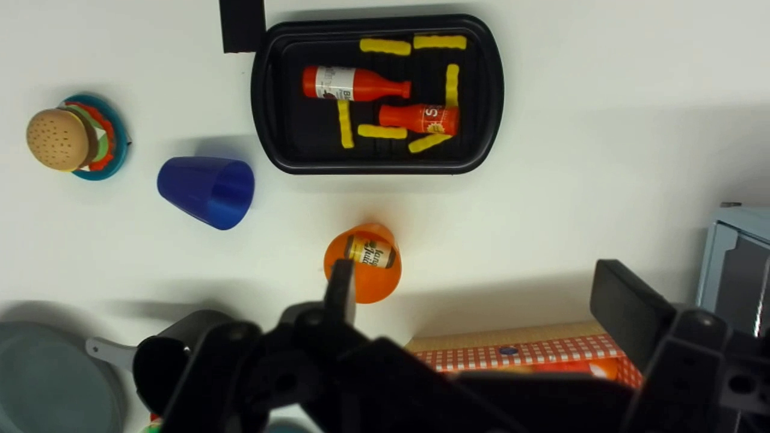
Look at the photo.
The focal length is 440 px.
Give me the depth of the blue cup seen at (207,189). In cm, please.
44.4 cm
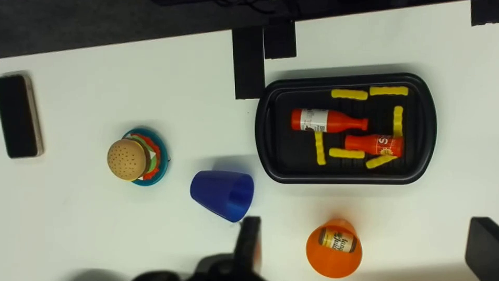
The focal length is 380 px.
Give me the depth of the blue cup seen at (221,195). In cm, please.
56.6 cm
